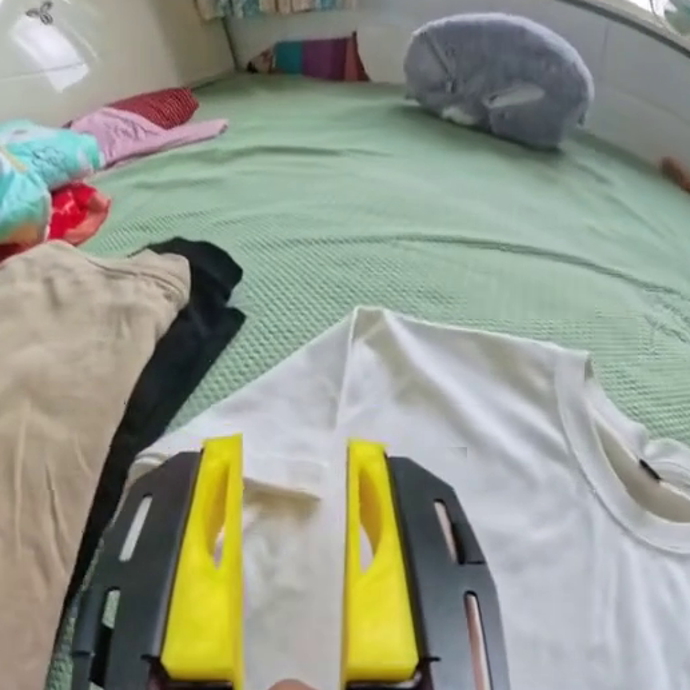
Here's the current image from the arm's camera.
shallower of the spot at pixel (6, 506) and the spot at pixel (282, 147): the spot at pixel (6, 506)
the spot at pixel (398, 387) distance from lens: 221 mm
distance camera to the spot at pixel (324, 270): 306 mm
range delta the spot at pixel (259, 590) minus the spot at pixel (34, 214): -211 mm
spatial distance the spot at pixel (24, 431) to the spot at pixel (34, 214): 368 mm
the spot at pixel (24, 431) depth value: 138 mm
